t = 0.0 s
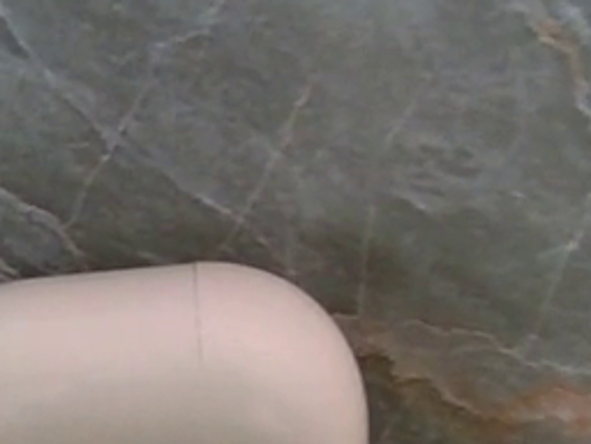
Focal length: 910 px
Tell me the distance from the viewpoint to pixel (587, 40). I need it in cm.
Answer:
9.2 cm
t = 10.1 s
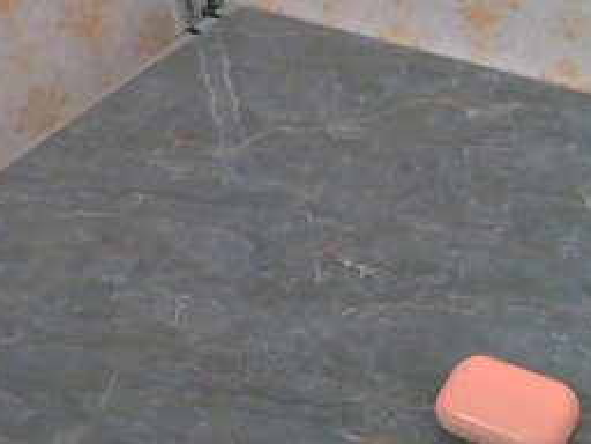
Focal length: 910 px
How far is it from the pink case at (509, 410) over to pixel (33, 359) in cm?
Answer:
26.5 cm
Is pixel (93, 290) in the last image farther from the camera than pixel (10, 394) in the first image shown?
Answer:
yes
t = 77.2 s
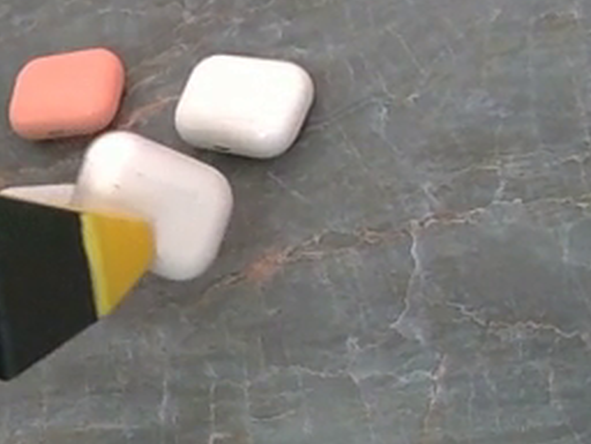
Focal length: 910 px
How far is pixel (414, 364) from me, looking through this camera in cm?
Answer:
33.2 cm
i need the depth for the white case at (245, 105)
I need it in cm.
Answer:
38.9 cm
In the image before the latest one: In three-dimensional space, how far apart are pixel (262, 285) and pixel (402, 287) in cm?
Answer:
8.1 cm
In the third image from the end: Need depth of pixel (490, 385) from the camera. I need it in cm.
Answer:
9.9 cm
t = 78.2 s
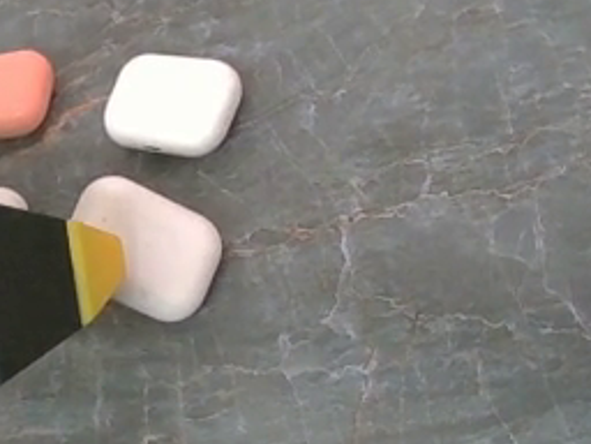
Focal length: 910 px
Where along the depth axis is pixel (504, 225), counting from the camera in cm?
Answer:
33.6 cm
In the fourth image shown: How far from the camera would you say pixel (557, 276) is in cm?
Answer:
32.2 cm
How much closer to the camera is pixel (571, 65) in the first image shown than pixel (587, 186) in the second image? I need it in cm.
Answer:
46.9 cm
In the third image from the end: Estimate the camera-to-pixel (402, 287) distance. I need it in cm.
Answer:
51.6 cm
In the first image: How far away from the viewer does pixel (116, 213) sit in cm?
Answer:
8.8 cm
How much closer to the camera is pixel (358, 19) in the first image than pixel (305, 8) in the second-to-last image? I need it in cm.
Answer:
34.4 cm
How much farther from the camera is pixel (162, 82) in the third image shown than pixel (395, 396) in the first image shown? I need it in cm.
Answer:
34.3 cm
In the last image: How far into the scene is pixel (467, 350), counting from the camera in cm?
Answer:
31.8 cm
